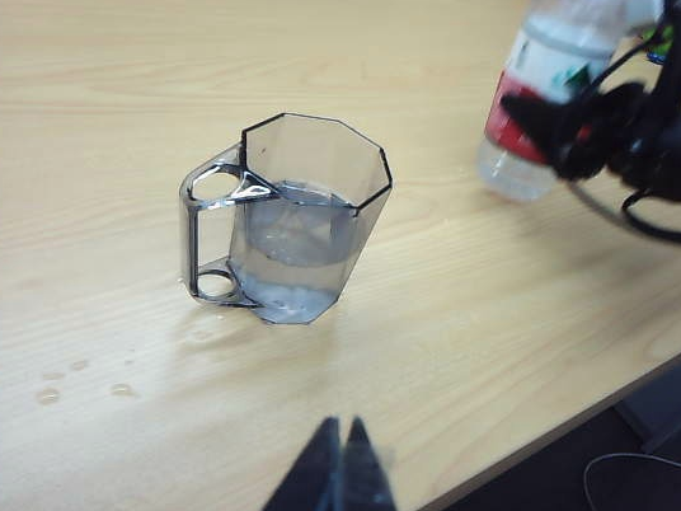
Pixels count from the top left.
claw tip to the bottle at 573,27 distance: 36.4 centimeters.
